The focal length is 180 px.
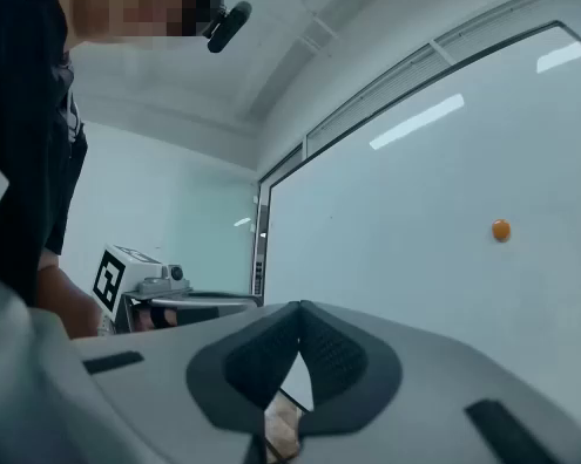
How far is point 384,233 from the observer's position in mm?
365

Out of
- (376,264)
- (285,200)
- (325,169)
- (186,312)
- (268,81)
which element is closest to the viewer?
(186,312)

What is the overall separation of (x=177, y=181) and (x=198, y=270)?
0.916 m

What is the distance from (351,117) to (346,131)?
727 mm

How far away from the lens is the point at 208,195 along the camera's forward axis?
68.07 inches

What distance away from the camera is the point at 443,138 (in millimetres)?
261

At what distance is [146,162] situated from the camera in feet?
4.721

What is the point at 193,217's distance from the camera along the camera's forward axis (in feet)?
5.306

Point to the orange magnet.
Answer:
(500, 230)

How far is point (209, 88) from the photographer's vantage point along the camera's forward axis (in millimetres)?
1893

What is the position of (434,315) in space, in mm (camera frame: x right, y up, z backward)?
(255, -157, -252)

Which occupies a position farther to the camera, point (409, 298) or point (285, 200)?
point (285, 200)

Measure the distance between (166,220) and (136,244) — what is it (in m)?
0.348

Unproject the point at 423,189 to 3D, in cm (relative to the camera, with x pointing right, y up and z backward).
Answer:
(26.8, 8.2, -29.9)

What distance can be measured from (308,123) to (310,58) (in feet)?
3.586

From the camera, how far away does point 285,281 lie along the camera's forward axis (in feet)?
2.159

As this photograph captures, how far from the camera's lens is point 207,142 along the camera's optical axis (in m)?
1.934

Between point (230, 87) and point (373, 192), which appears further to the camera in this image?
point (230, 87)
